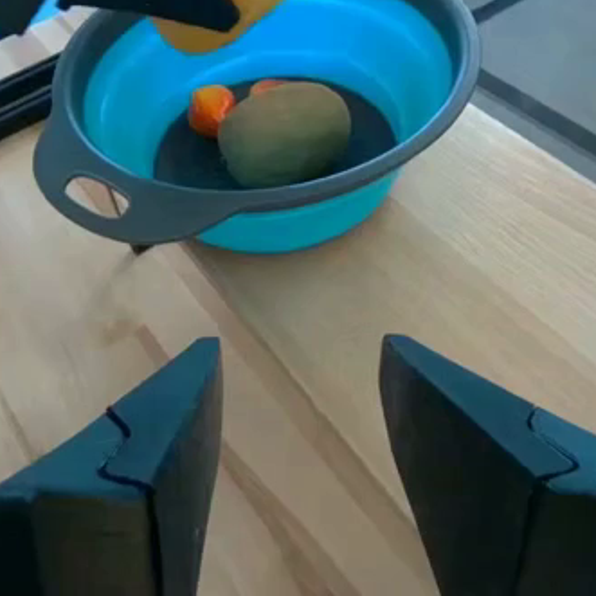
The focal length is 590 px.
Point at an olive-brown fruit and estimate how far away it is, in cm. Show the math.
Position in the image: (283, 137)
Opposite edges: (224, 155), (347, 114)
Apparent size = √((347 − 224)² + (155 − 114)²) = 130 px
True size ≈ 6.5 cm
Depth = focal length × true size ÷ apparent size = 590 × 6.5 ÷ 130 = 29.5 cm
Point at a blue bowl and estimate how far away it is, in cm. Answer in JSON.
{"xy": [371, 31], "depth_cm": 33.1}
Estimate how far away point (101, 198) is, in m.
0.242
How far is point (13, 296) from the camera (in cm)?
49.9
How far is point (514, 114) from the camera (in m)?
1.806
